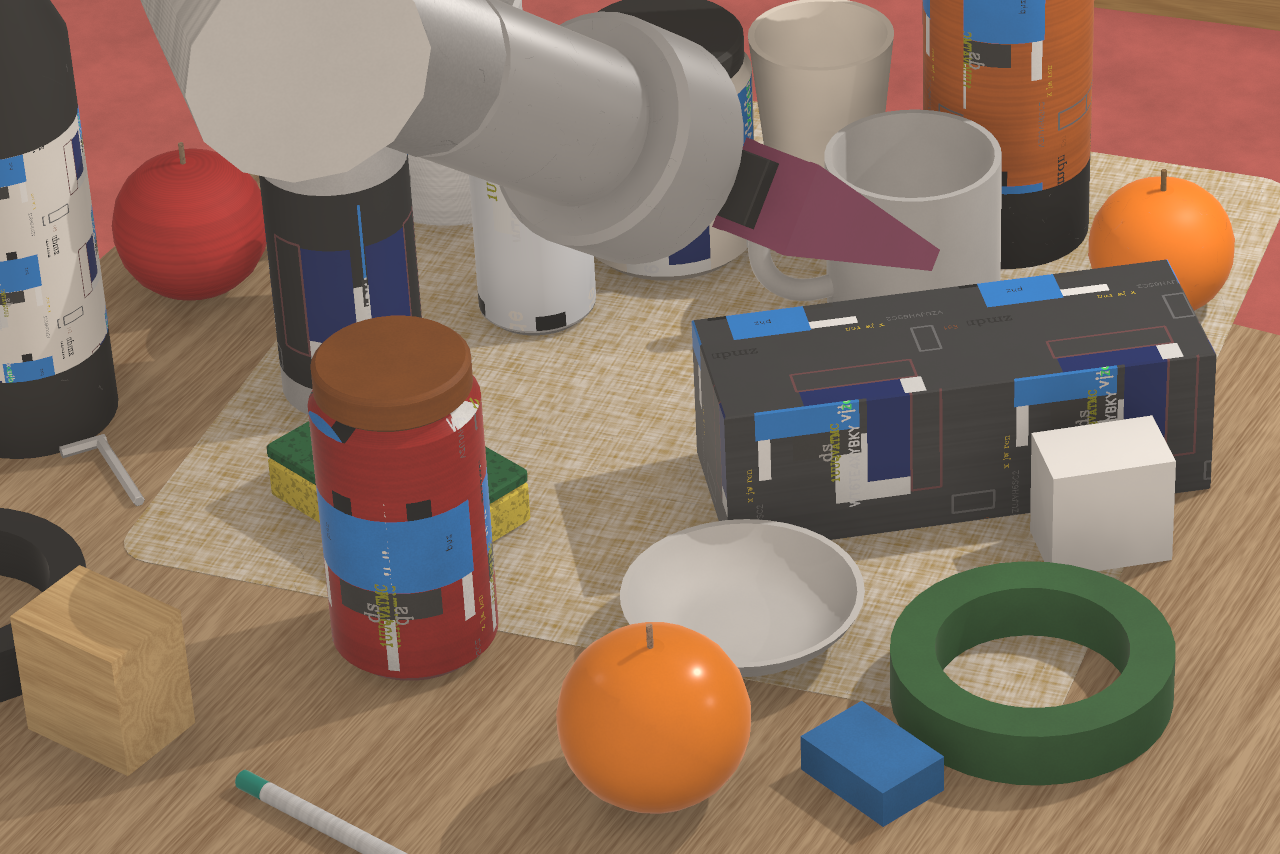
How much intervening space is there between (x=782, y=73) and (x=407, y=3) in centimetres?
78.7

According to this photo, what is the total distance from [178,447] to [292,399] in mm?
56

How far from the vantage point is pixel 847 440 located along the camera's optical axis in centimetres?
169.9

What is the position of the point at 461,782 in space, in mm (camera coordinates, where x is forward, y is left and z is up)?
(1609, 69, -137)

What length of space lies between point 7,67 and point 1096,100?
1675 mm

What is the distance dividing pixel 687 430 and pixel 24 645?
326 millimetres

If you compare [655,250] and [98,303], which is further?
[98,303]

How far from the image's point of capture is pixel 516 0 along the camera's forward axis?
1912 mm

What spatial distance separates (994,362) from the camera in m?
1.71

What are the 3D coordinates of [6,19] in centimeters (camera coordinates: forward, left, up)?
(169.4, 25.8, 16.6)

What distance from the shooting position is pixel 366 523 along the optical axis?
5.289 feet

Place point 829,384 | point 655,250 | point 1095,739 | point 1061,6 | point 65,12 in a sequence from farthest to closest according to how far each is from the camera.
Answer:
point 65,12, point 1061,6, point 829,384, point 1095,739, point 655,250

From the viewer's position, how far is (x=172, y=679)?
162.4 cm

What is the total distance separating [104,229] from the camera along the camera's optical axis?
3155 mm

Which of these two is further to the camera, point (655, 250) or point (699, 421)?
point (699, 421)

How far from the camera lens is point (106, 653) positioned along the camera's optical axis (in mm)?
1593

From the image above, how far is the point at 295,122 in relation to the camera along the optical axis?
109.4cm
